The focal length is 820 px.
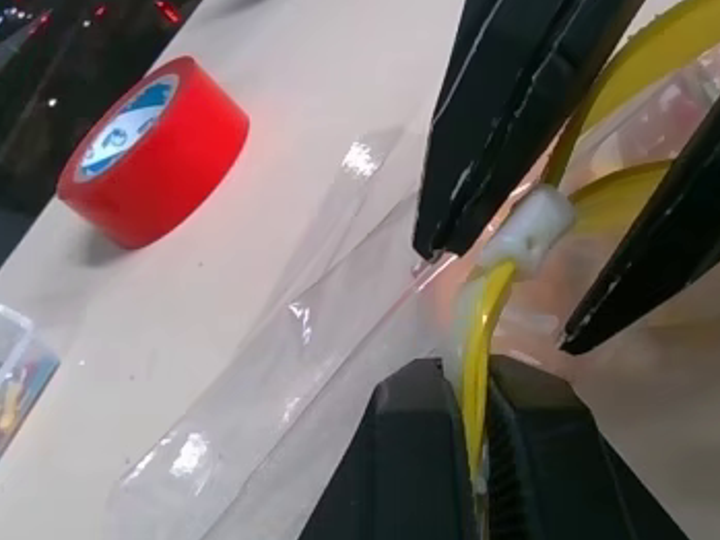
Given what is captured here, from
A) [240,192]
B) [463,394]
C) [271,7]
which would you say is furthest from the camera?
[271,7]

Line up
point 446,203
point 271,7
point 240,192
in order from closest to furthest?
1. point 446,203
2. point 240,192
3. point 271,7

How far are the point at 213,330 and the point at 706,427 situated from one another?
218 millimetres

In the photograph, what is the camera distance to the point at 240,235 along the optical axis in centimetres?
38.4

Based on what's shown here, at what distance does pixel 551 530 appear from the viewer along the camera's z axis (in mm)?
64

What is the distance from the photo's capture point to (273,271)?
337 millimetres

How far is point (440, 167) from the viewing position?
10.5cm

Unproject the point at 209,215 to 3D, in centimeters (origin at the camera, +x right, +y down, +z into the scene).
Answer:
(-7.8, -2.8, 42.7)

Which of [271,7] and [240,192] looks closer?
[240,192]

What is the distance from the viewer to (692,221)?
0.097m

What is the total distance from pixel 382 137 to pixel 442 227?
0.246 meters

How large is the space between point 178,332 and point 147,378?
0.024m

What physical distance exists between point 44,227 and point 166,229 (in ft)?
0.669

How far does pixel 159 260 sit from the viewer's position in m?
0.432

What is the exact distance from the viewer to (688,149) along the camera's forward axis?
0.100 m

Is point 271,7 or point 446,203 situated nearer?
point 446,203

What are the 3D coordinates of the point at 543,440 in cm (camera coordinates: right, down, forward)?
(1.7, 1.6, 7.3)

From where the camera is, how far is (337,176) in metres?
0.354

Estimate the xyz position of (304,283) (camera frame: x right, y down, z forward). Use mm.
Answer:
(-21, 6, 313)

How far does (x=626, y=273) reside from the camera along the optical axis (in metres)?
0.101

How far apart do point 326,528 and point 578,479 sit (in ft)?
0.072

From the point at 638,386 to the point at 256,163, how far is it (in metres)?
0.283
